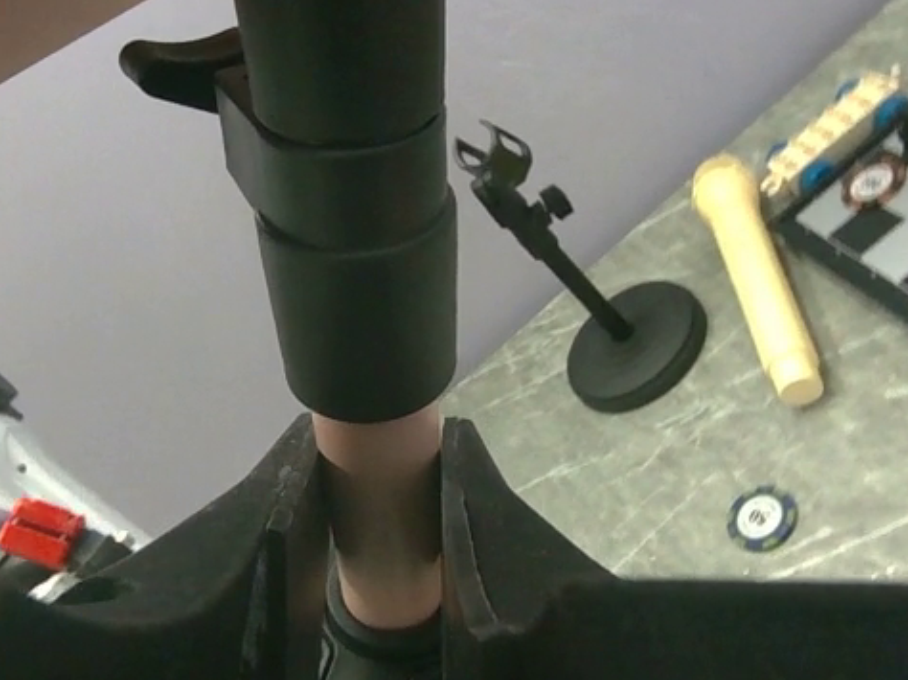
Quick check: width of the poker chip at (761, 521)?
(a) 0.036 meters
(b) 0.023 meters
a
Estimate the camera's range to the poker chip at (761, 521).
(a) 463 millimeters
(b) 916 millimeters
a
